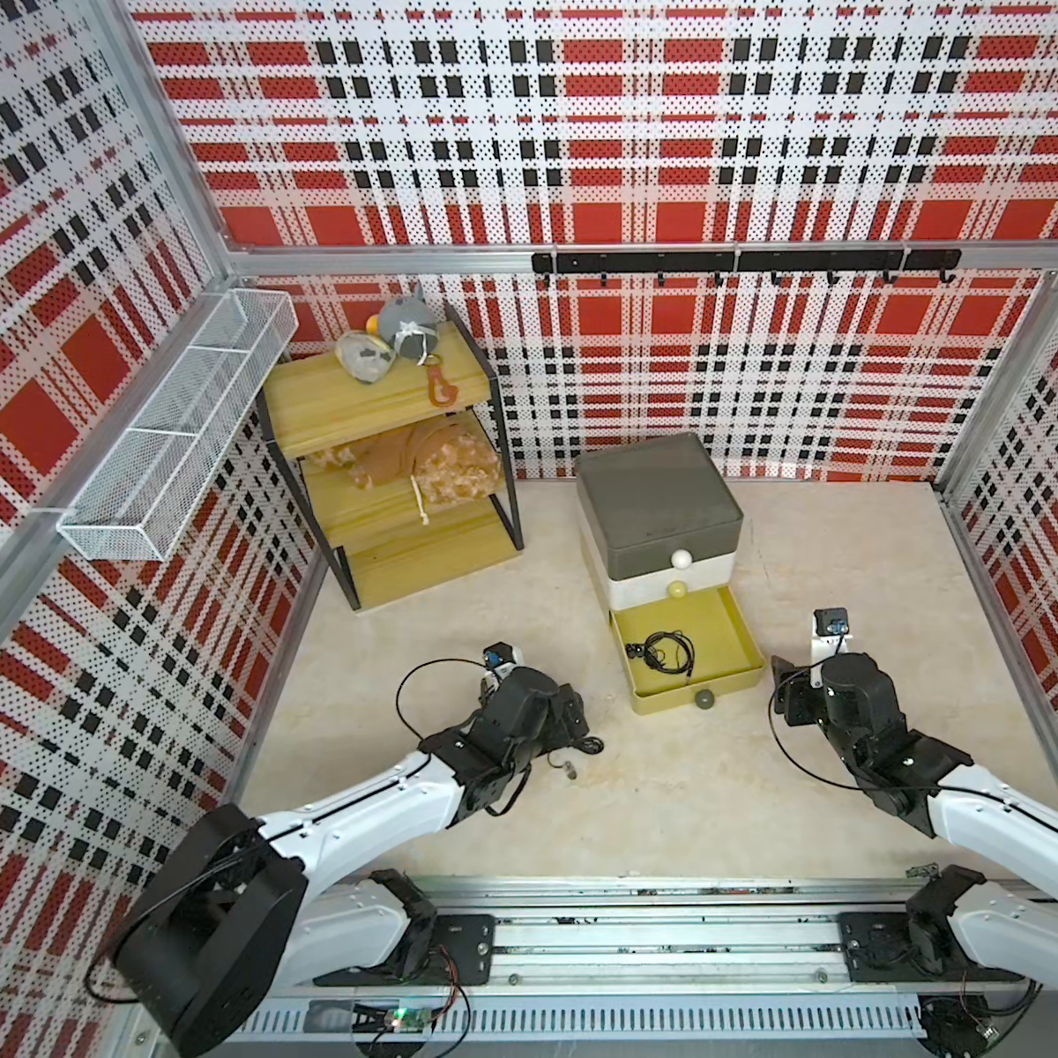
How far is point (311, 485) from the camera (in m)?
1.006
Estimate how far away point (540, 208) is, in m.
0.880
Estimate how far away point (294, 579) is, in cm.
113.6
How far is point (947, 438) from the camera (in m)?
1.204
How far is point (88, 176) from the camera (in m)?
0.696
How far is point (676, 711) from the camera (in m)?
0.940
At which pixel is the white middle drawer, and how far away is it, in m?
(717, 572), 0.941 m
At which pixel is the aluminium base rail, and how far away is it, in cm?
(607, 958), 74.7 cm
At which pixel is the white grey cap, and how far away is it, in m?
(367, 355), 0.849 m
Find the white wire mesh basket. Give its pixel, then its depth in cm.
(138, 500), 70.1 cm
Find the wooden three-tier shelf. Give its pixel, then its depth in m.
(402, 481), 0.967 m
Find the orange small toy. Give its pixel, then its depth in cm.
(443, 393), 87.2 cm
